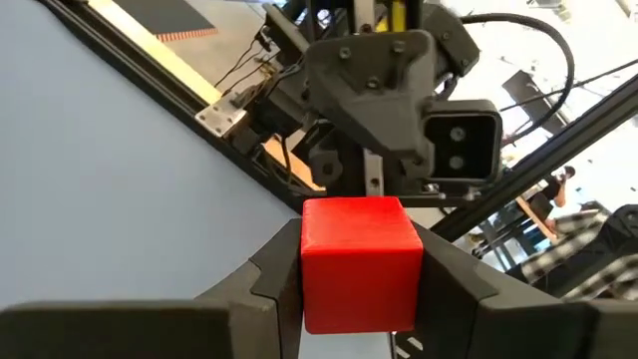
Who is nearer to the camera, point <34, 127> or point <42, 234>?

Point <42, 234> is the nearer one.

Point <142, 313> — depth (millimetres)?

Roughly 35 millimetres from the viewpoint.

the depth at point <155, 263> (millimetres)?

Point <155, 263> sits about 322 millimetres away.

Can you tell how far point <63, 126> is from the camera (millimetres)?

Roughly 351 millimetres from the viewpoint.

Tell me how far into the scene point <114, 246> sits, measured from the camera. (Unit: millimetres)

The depth is 305 millimetres.

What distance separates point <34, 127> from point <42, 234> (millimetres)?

Roughly 130 millimetres in a straight line.

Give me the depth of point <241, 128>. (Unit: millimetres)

Somewhere near 536 millimetres.

